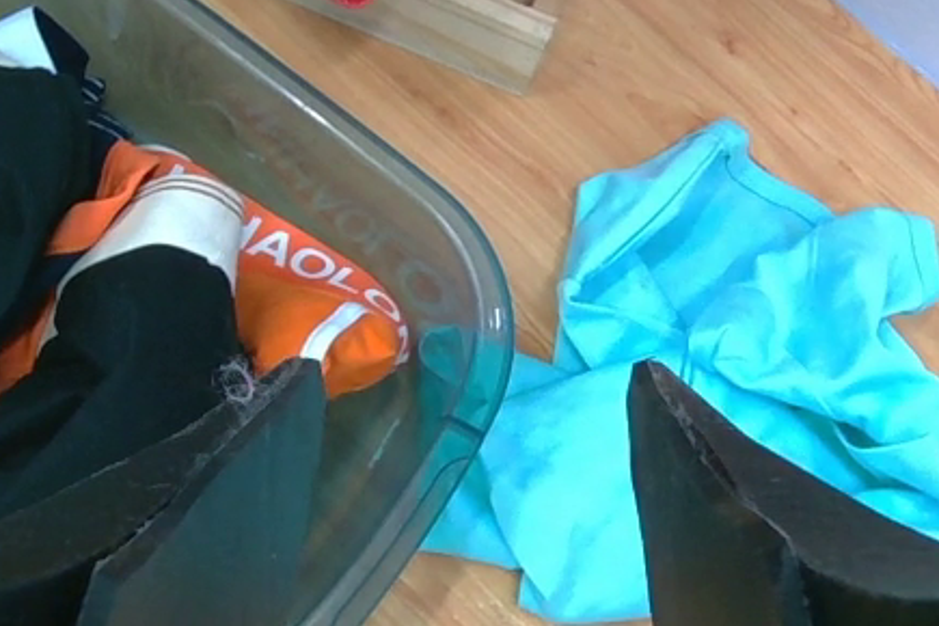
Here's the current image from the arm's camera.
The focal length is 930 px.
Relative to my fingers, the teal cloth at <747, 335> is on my right.
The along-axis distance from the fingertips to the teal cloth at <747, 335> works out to 172 millimeters.
